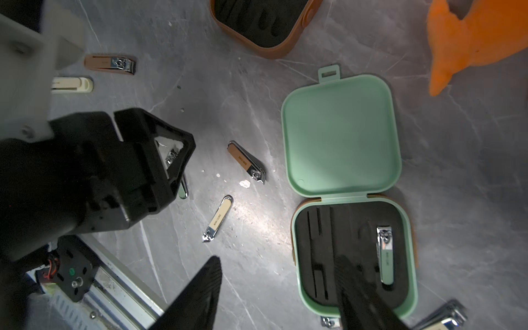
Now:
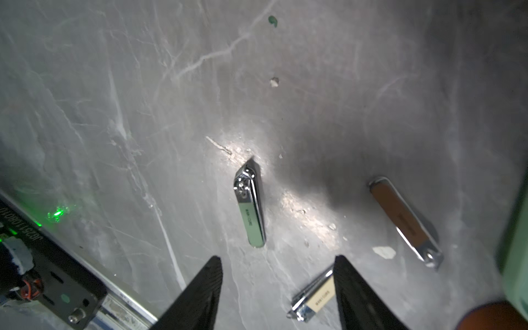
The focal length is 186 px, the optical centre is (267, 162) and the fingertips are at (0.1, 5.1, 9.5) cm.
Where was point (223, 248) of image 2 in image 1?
[167, 206]
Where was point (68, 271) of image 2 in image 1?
[77, 247]
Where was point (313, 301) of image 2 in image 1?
[212, 223]
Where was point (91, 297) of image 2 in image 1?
[89, 264]
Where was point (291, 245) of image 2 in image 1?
[201, 193]
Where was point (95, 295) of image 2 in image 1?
[91, 263]
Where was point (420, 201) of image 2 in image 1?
[251, 150]
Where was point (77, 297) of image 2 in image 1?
[80, 267]
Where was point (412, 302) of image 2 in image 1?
[267, 213]
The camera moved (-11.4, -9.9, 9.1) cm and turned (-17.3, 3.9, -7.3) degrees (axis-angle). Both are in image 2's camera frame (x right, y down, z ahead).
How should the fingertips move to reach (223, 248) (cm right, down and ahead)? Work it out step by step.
In image 1: (167, 206)
Lens distortion: small
Corrected for the turn = (167, 206) rotated by (17.3, -3.9, 7.3) degrees = (150, 136)
Disparity in y = 136 - 248 = -112 px
Pixels from centre = 136 - 162 = -26 px
Depth = (focal length * move down - pixels from centre * move ahead) / disparity = (186 * (-9.9) - (-26) * 9.1) / (-112) = (-1841.4 - (-236.6)) / (-112) = -1604.8 / (-112) = 14.3 cm
Right of the camera ~ -3.4 cm
Down from the camera ~ 6.2 cm
From the fingertips = (right, down, depth) - fingertips = (-3.4, 6.2, 14.3) - (0.1, 5.1, 9.5) = (-3.5, 1.1, 4.8) cm
Would the fingertips close on that exact spot? no
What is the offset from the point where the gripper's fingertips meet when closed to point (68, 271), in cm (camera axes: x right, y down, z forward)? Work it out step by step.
In image 1: (77, 247)
Lens distortion: small
Corrected for the turn = (77, 247) rotated by (17.3, -3.9, 7.3) degrees = (58, 165)
Disparity in y = 165 - 271 = -106 px
Pixels from centre = 165 - 162 = 3 px
Depth = (focal length * move down - pixels from centre * move ahead) / disparity = (186 * (-9.9) - 3 * 9.1) / (-106) = (-1841.4 - 27.3) / (-106) = -1868.7 / (-106) = 17.6 cm
Right of the camera ~ -19.0 cm
Down from the camera ~ 9.6 cm
From the fingertips = (right, down, depth) - fingertips = (-19.0, 9.6, 17.6) - (0.1, 5.1, 9.5) = (-19.1, 4.5, 8.1) cm
Would the fingertips close on that exact spot? no
